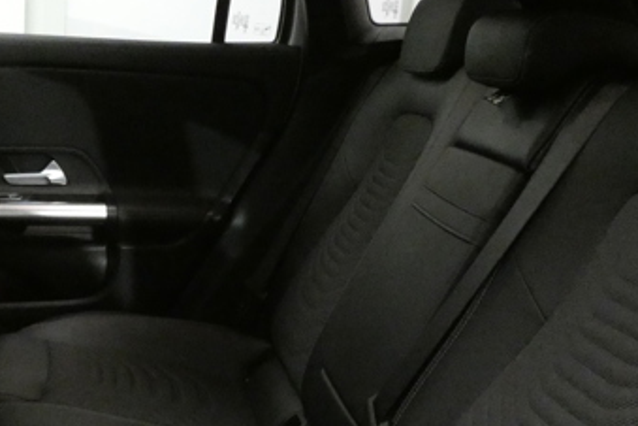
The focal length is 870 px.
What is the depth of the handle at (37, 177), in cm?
169.0
